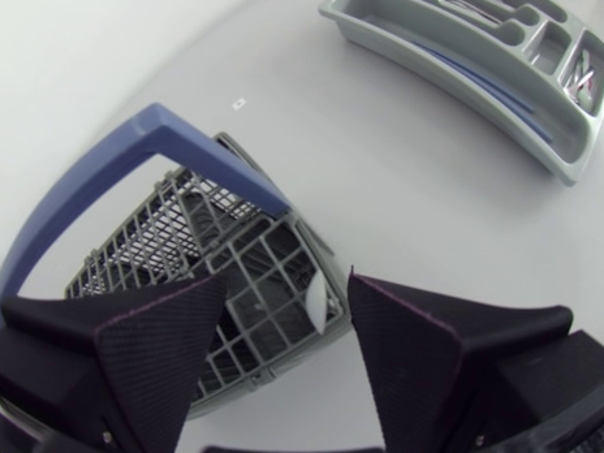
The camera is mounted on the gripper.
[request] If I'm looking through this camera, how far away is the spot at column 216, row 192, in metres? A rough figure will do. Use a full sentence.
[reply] Looking through the camera, the spot at column 216, row 192 is about 0.17 m away.
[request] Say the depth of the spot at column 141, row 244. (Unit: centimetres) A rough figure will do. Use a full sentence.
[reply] Along the camera's viewing axis, the spot at column 141, row 244 is 19 cm out.
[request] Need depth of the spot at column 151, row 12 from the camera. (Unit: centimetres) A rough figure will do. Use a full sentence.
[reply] The spot at column 151, row 12 lies at roughly 39 cm from the camera.
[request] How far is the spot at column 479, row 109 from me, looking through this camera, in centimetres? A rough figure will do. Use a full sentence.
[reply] In camera coordinates, the spot at column 479, row 109 has a depth of 24 cm.
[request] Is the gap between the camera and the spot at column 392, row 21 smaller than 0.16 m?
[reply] No.
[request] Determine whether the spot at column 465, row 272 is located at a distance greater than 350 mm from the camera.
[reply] No.
